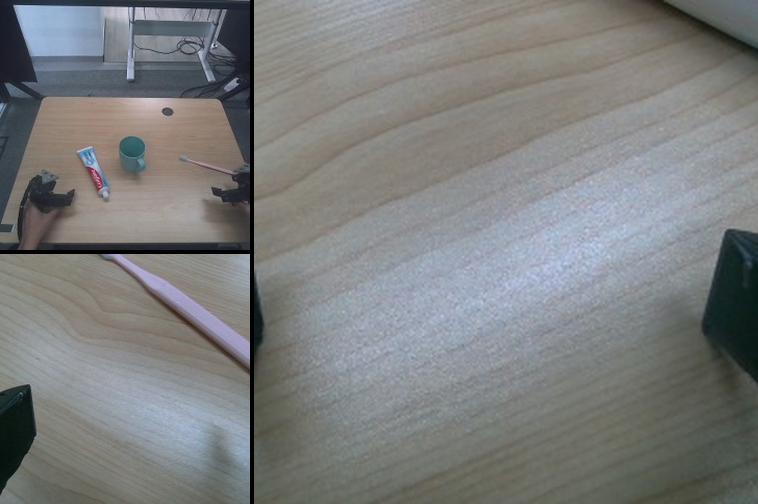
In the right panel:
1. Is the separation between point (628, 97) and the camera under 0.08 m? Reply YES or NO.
NO
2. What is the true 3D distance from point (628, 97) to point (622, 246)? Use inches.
Close to 1.8 in.
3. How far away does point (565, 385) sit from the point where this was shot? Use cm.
I'd estimate 9.8 cm.
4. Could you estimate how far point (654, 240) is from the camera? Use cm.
The depth is 11.3 cm.
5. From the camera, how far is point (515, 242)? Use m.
Point (515, 242) sits about 0.108 m away.
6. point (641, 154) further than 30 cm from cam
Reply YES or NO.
NO
